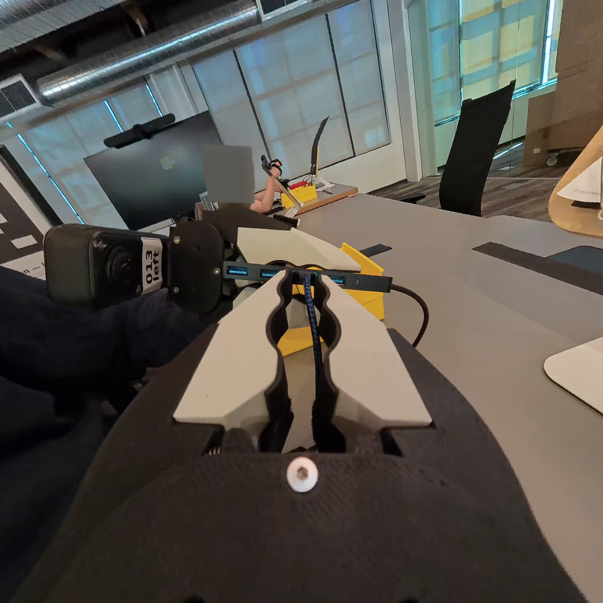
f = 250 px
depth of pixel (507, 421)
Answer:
Roughly 26.3 cm.
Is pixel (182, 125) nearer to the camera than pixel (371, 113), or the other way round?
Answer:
Pixel (182, 125).
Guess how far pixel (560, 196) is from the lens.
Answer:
Roughly 26.1 cm.
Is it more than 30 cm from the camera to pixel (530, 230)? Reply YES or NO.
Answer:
YES.
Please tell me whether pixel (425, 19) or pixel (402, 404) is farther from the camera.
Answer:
Pixel (425, 19).
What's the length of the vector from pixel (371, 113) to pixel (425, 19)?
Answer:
Roughly 125.2 cm.
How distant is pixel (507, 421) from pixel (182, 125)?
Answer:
Roughly 405.2 cm.
